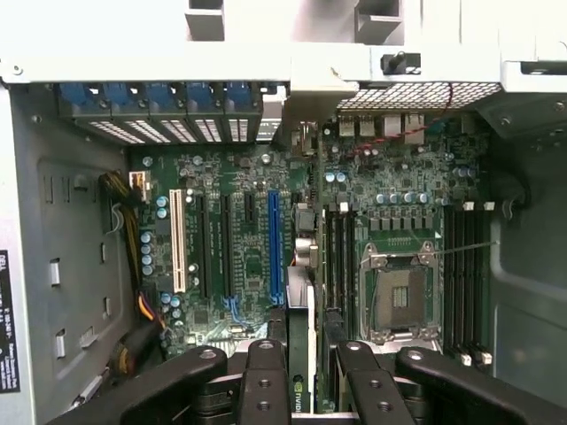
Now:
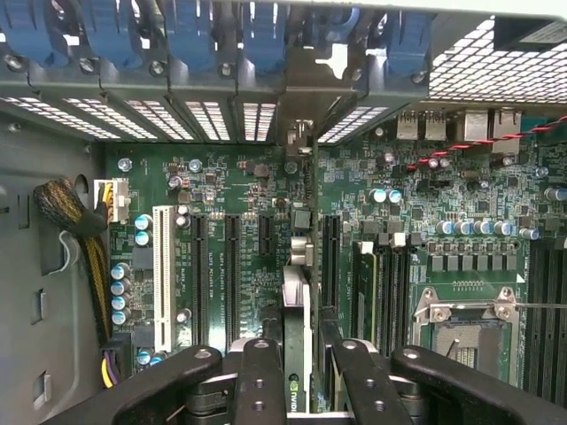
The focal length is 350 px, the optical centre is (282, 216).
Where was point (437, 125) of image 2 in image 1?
[368, 125]
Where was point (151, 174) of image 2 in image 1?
[166, 168]
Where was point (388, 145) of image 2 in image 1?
[336, 141]
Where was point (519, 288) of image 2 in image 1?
[437, 242]
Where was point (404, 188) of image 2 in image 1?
[348, 171]
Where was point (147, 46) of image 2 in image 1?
[174, 92]
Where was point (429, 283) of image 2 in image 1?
[370, 240]
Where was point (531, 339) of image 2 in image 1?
[446, 279]
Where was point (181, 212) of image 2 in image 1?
[189, 193]
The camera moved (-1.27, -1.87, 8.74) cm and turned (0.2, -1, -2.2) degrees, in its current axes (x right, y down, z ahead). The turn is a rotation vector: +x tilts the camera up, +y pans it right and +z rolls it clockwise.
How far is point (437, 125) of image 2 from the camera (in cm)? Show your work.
Match in image 1: (368, 125)
Lens distortion: small
Corrected for the turn = (368, 125) rotated by (-0.2, 1, 2.2) degrees = (378, 129)
Disparity in x = 378 - 437 = -59 px
Pixels from centre = 378 - 282 = 96 px
Depth = (focal length * move right - pixels from centre * move ahead) / disparity = (350 * (-1.27) - 96 * 8.74) / (-59) = (-444.5 - 839.04) / (-59) = -1283.54 / (-59) = 21.8 cm
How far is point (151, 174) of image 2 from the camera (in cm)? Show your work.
Match in image 1: (166, 168)
Lens distortion: small
Corrected for the turn = (166, 168) rotated by (-0.2, 1, 2.2) degrees = (175, 165)
Disparity in x = 175 - 151 = 24 px
Pixels from centre = 175 - 282 = -107 px
Depth = (focal length * move right - pixels from centre * move ahead) / disparity = (350 * (-1.27) - (-107) * 8.74) / 24 = (-444.5 - (-935.18)) / 24 = 490.68 / 24 = 20.4 cm
